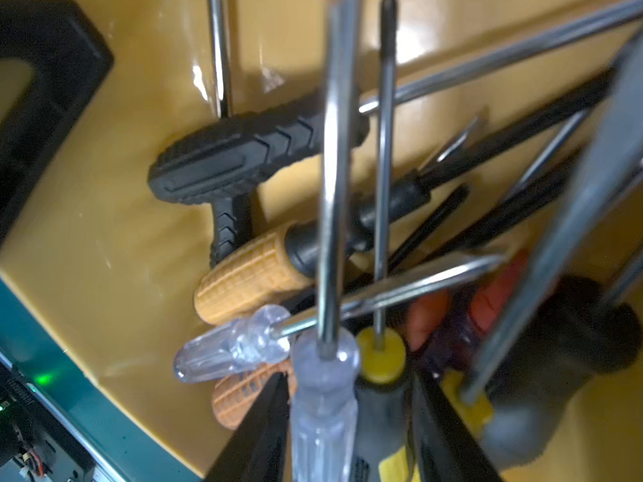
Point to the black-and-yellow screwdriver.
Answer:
[382,389]

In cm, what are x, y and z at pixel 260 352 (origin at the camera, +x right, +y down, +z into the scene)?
(-1.8, 3.1, 10.1)

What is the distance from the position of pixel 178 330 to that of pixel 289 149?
3.41 inches

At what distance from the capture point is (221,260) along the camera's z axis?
122mm

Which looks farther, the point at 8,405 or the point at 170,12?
the point at 8,405

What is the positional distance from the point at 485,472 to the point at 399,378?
0.085 feet

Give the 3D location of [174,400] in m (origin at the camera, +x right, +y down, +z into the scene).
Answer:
(-0.057, 0.058, 0.134)

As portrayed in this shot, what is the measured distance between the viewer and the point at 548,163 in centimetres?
8.1

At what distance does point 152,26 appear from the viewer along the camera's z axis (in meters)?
0.09

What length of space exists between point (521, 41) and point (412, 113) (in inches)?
1.16

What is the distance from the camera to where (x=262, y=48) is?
0.314 feet

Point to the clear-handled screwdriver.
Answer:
(321, 419)

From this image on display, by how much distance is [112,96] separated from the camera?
0.304ft

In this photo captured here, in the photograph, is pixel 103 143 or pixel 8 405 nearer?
pixel 103 143

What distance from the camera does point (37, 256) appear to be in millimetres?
93

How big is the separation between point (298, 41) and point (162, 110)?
1.88 inches

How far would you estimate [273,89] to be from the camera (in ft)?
0.33

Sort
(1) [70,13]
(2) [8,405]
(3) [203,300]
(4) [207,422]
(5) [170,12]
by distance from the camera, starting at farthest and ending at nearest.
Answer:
(2) [8,405] > (4) [207,422] > (3) [203,300] > (5) [170,12] > (1) [70,13]

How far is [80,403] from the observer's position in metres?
0.30
